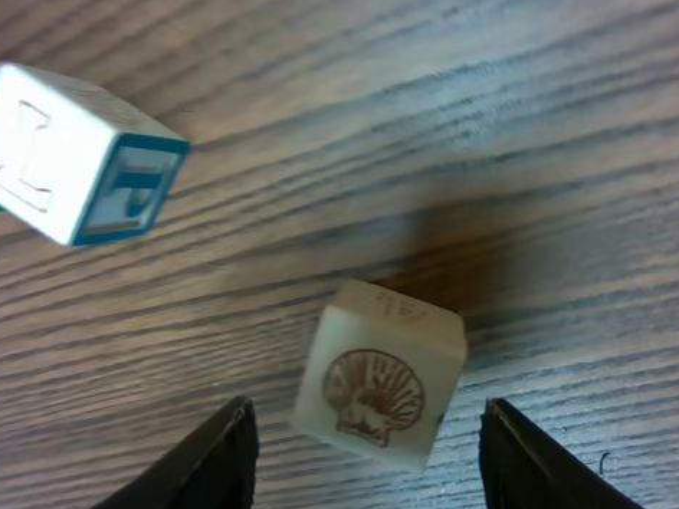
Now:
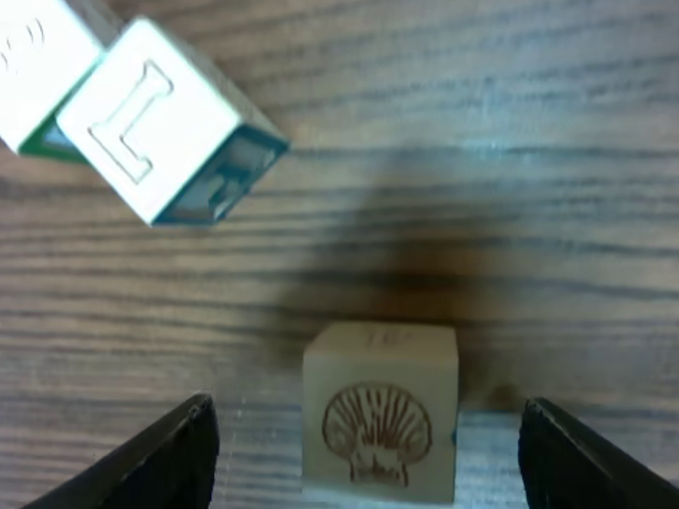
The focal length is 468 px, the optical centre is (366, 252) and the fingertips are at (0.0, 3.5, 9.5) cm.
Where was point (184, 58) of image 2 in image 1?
[53, 90]
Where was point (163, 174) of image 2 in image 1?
[64, 199]
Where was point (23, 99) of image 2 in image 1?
out of view
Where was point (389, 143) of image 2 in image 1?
[278, 115]
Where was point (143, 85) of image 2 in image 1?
[23, 124]
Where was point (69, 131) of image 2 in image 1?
out of view
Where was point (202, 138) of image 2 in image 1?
[87, 157]
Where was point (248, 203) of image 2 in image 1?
[171, 205]
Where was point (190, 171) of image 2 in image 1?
[88, 189]
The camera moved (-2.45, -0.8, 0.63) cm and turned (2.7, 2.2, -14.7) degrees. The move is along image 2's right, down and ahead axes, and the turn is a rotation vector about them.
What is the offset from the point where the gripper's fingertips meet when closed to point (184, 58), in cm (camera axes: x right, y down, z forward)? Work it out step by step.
Same point in image 1: (53, 90)
Lens distortion: small
Corrected for the turn = (53, 90) rotated by (-2.7, -2.2, 14.7) degrees = (82, 34)
Disparity in x = 82 - 184 = -102 px
Pixels from centre = 82 - 366 = -284 px
Depth = (focal length * move right - pixels from centre * move ahead) / disparity = (468 * (-2.45) - (-284) * 0.63) / (-102) = (-1146.6 - (-178.92)) / (-102) = -967.68 / (-102) = 9.5 cm
Right of the camera = (x - centre x) * depth / focal length = (184 - 366) * 9.5 / 468 = -3.7 cm
Down from the camera = (y - centre y) * depth / focal length = (58 - 252) * 9.5 / 468 = -3.9 cm
From the fingertips = (right, down, depth) - fingertips = (-3.7, -3.9, 9.5) - (0.0, 3.5, 9.5) = (-3.7, -7.4, 0.0) cm
Would the fingertips close on that exact spot? no
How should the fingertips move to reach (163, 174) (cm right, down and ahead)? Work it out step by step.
Same point in image 1: (64, 199)
Lens distortion: small
Corrected for the turn = (64, 199) rotated by (-2.7, -2.2, 14.7) degrees = (62, 142)
Disparity in x = 62 - 163 = -101 px
Pixels from centre = 62 - 366 = -304 px
Depth = (focal length * move right - pixels from centre * move ahead) / disparity = (468 * (-2.45) - (-304) * 0.63) / (-101) = (-1146.6 - (-191.52)) / (-101) = -955.08 / (-101) = 9.5 cm
Right of the camera = (x - centre x) * depth / focal length = (163 - 366) * 9.5 / 468 = -4.1 cm
Down from the camera = (y - centre y) * depth / focal length = (174 - 252) * 9.5 / 468 = -1.6 cm
From the fingertips = (right, down, depth) - fingertips = (-4.1, -1.6, 9.5) - (0.0, 3.5, 9.5) = (-4.1, -5.1, 0.0) cm
Would the fingertips close on that exact spot? no
